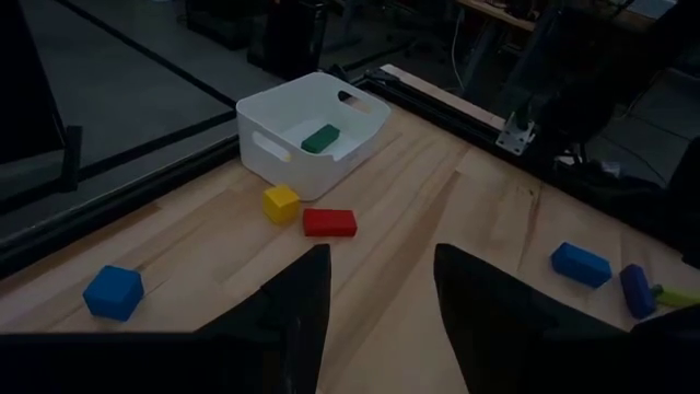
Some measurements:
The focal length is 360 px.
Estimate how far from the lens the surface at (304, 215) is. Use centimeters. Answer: 41.4 cm.
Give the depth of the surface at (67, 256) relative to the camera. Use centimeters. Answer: 31.8 cm.
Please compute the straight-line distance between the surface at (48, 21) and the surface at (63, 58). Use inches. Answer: 21.3 in.
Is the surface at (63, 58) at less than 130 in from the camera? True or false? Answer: True.
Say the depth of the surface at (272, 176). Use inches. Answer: 17.6 in.
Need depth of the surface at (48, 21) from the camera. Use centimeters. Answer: 232.5 cm.
